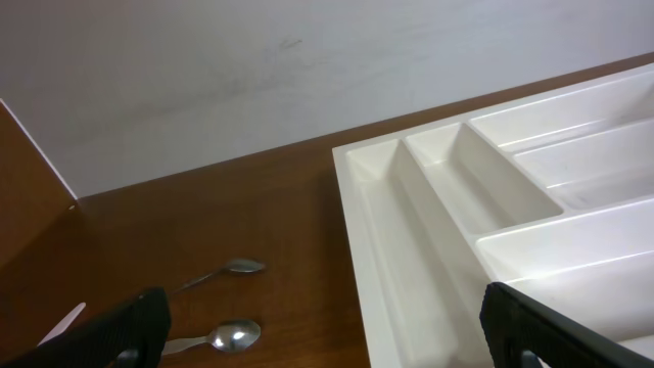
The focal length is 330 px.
Should a planner that only sees the right half of the picture be able to grasp the white container at 498,194?
yes
If a perception system reported the spoon at 235,335's side relative to the gripper in the camera view without error, which side would it report, left or right?
left
Which side of the spoon at 235,335 is its far side from the gripper, right or left, as the camera sees it?
left
If this image were displayed normally, would the part of the white container at 498,194 show up on the left or right half?
right
